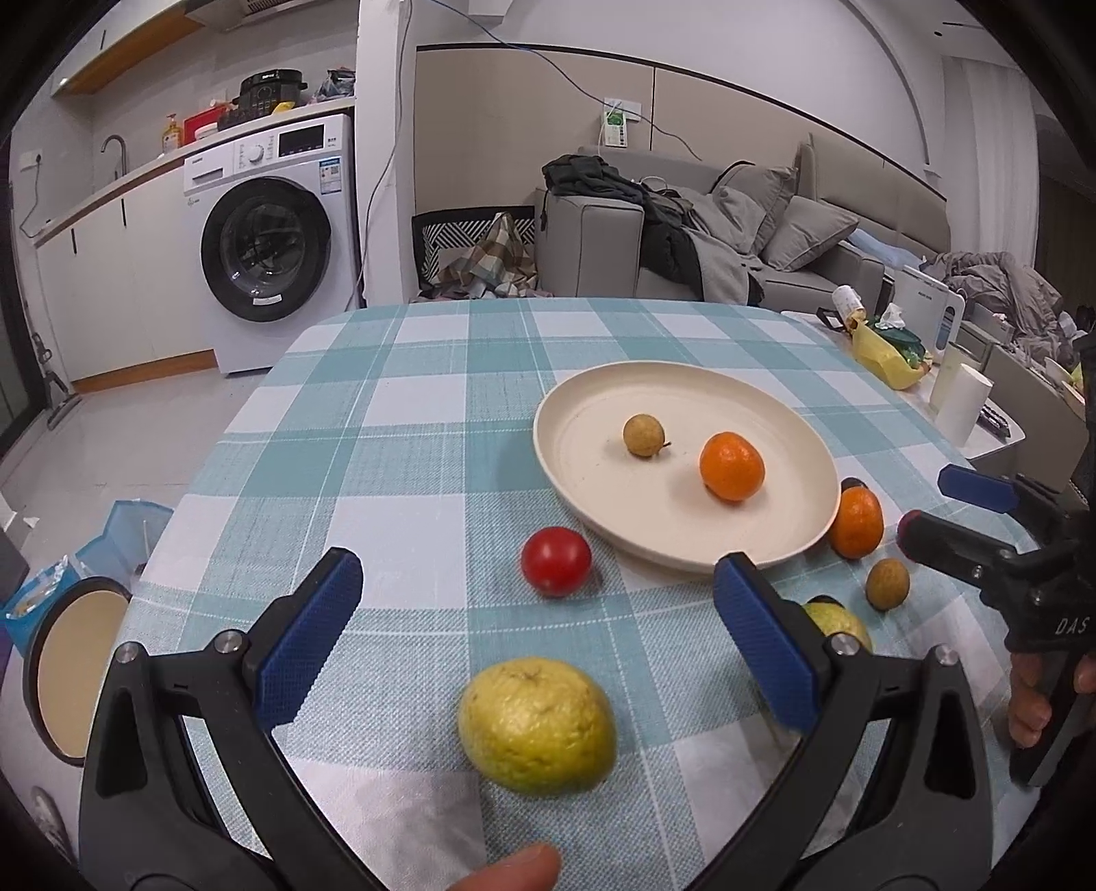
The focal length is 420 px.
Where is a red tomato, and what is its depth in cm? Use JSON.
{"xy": [557, 558], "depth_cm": 18.2}
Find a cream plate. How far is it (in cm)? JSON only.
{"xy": [656, 508], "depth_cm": 23.8}
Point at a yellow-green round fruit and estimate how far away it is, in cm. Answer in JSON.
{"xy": [534, 722], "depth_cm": 10.2}
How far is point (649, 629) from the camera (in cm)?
17.6
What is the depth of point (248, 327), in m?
1.455
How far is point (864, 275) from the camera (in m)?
1.353
